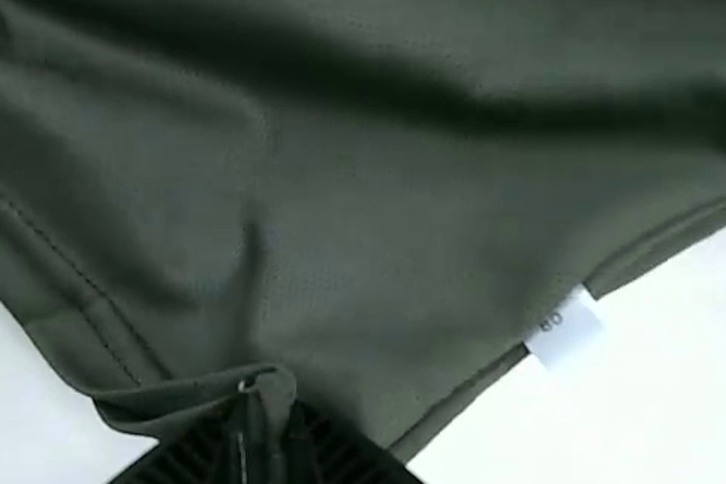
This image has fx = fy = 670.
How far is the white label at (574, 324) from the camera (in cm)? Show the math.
True size ~ 2.1 cm
Endpoints: (539, 360), (596, 303)
Apparent size = sqrt((596 - 539)**2 + (360 - 303)**2) = 81 px
Distance = focal length * true size / apparent size = 670 * 2.1 / 81 = 17.4 cm
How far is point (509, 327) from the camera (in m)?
0.167
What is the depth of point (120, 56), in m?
0.144
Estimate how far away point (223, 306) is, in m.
0.160
